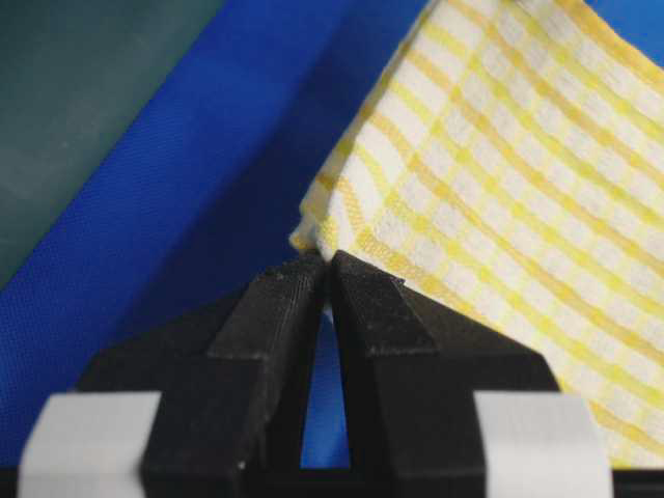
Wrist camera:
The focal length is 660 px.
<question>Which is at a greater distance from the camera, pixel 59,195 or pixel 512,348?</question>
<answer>Pixel 59,195.</answer>
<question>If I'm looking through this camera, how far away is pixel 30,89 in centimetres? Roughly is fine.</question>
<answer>23 centimeters.</answer>
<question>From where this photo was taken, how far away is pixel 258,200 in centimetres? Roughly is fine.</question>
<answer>23 centimeters.</answer>
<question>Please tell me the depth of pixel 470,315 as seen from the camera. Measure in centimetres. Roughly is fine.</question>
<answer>20 centimeters.</answer>
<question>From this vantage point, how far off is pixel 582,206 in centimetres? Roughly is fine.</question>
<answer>22 centimeters.</answer>
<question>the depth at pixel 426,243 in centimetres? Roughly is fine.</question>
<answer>21 centimeters.</answer>
